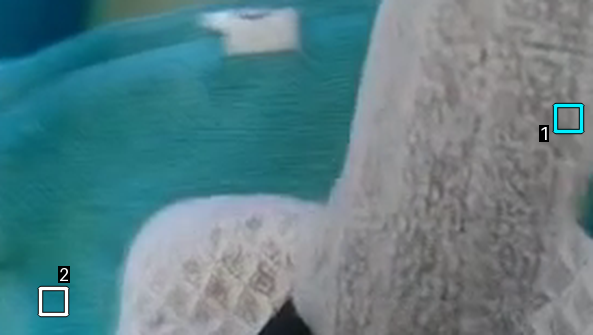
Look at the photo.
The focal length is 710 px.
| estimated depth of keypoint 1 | 2.5in |
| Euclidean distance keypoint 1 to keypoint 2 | 7.0in |
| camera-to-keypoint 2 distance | 8.2in |
